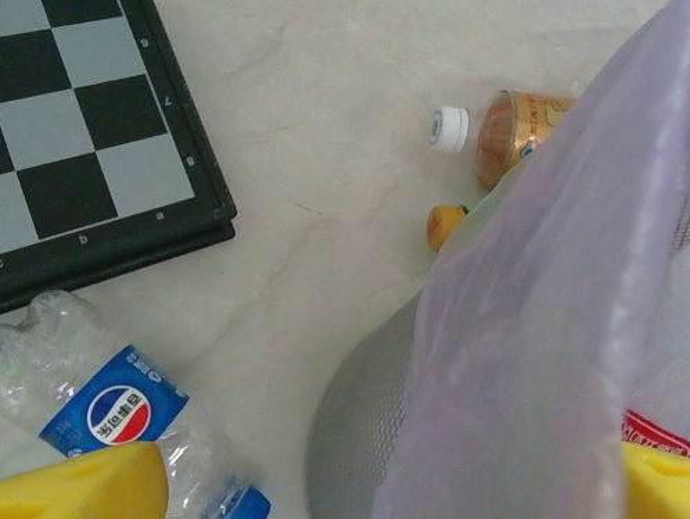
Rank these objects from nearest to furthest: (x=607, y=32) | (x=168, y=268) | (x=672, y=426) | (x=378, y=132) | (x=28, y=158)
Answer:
(x=672, y=426) < (x=28, y=158) < (x=168, y=268) < (x=378, y=132) < (x=607, y=32)

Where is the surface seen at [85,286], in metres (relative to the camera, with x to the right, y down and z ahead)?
(-0.148, 0.015, 0.315)

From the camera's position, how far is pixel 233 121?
1.204 feet

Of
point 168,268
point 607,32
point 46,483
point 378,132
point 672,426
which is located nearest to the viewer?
point 46,483

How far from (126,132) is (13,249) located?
0.276ft

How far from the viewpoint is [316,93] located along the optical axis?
38.7 cm

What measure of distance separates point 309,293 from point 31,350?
0.507ft

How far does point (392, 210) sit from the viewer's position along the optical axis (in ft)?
1.23

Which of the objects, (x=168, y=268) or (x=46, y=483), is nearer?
(x=46, y=483)

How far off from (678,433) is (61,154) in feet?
1.11

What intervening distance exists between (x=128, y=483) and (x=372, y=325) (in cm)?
27.2

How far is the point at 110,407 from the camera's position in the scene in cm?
25.1

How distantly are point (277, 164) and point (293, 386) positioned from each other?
14.5 cm

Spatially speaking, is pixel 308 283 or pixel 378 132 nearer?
pixel 308 283

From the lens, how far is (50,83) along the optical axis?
304 mm

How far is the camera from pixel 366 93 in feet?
1.30

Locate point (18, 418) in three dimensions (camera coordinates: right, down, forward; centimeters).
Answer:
(-15.2, 7.4, 25.7)

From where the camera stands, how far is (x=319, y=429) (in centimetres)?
31.9

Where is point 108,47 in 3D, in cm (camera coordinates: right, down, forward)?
(-13.5, -12.1, 31.7)

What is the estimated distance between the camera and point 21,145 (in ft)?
0.96

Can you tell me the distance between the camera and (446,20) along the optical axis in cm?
43.3

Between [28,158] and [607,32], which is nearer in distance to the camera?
[28,158]

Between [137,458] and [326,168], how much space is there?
0.994 feet
